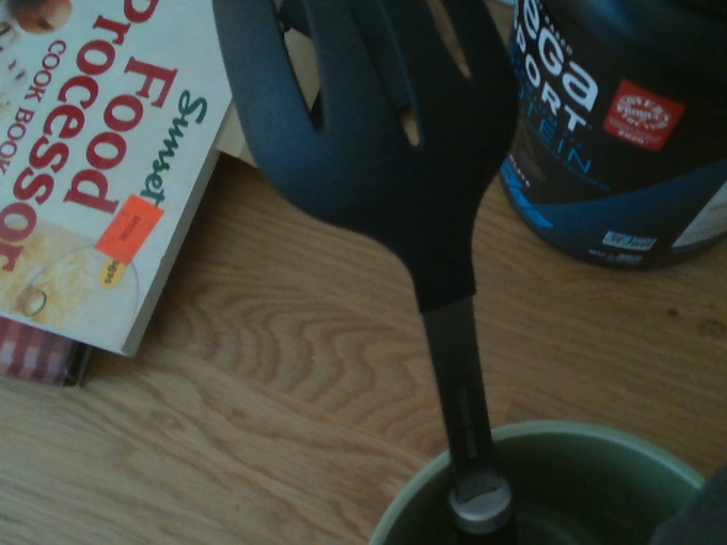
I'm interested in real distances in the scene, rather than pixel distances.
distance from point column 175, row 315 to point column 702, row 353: 22.9 centimeters
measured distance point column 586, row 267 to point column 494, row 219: 4.6 centimeters
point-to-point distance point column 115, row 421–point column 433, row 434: 13.5 centimeters
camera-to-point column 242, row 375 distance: 38.4 centimeters
